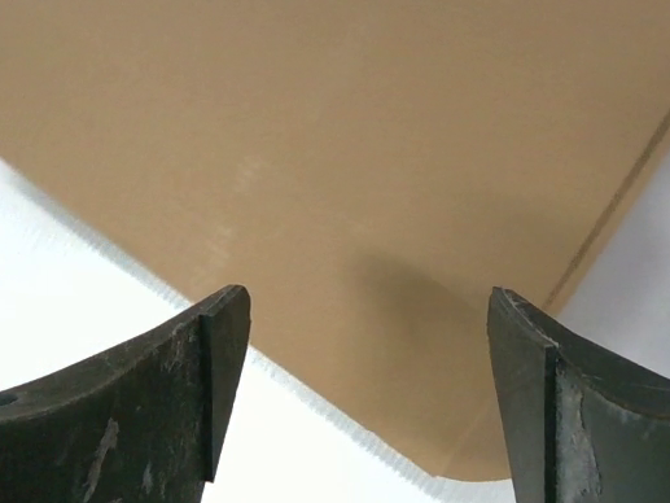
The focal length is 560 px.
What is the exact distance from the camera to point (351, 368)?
205 mm

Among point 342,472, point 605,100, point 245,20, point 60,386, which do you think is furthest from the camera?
point 342,472

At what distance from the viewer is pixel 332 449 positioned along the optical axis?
0.259 meters

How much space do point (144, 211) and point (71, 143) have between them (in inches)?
1.60

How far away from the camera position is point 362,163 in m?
0.205

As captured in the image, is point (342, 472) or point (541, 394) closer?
point (541, 394)

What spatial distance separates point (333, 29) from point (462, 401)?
14.5cm

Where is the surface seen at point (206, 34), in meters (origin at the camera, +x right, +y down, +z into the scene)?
(-0.049, -0.084, 0.218)

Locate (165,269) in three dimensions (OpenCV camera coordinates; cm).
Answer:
(-6.3, 0.6, 22.0)

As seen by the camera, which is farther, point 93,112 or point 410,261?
point 93,112

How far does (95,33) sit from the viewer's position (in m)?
0.227

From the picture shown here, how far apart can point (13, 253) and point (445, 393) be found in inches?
8.79

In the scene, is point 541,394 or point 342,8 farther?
point 342,8

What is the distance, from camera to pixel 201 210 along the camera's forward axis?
0.216m

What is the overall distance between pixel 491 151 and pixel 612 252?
0.302ft

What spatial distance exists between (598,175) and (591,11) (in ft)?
0.200

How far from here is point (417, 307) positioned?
0.657 ft

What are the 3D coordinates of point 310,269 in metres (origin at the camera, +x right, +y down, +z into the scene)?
(-0.008, 0.006, 0.207)

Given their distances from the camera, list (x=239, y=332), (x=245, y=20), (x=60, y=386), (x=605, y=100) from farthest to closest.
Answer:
(x=245, y=20) → (x=605, y=100) → (x=239, y=332) → (x=60, y=386)

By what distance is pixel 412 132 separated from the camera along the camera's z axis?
20.3cm

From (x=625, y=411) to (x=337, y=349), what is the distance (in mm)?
147

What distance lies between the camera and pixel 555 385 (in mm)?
88

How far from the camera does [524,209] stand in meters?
0.195
